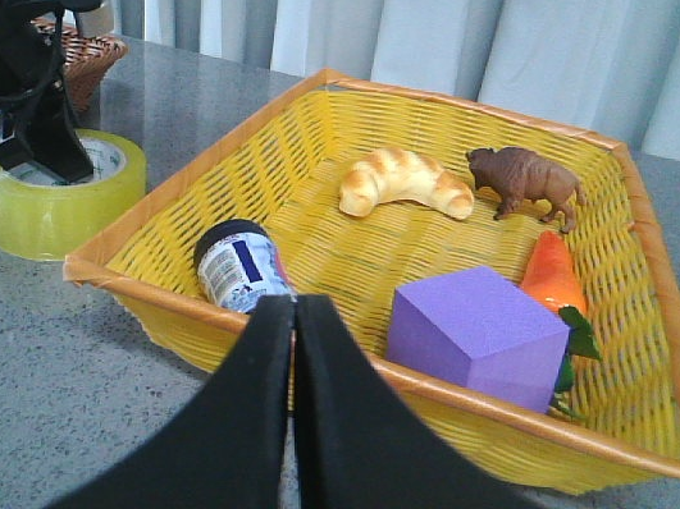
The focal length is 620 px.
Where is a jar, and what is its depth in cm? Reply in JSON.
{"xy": [241, 266], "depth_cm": 30.9}
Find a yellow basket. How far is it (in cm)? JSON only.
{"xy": [311, 125], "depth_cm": 48.5}
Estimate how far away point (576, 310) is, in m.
0.284
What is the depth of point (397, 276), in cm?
38.7
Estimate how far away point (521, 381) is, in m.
0.272
